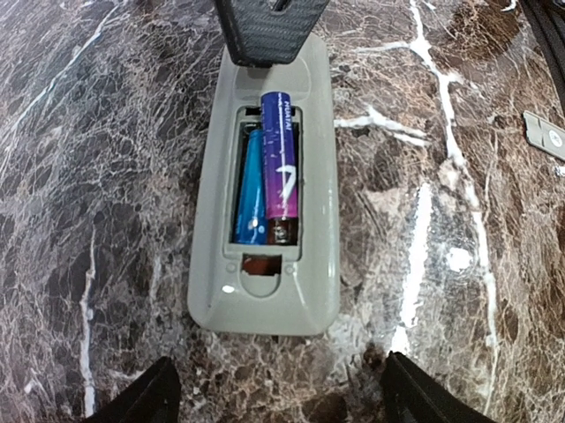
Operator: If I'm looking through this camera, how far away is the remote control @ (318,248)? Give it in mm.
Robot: 91 mm
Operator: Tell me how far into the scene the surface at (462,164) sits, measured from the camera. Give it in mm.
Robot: 120 mm
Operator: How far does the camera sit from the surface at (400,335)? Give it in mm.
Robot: 99 mm
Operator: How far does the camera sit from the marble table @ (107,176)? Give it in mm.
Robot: 126 mm
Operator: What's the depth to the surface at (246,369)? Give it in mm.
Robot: 98 mm
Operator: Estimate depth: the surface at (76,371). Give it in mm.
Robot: 98 mm
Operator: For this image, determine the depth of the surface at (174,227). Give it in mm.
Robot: 117 mm
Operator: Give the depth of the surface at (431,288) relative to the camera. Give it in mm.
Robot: 104 mm
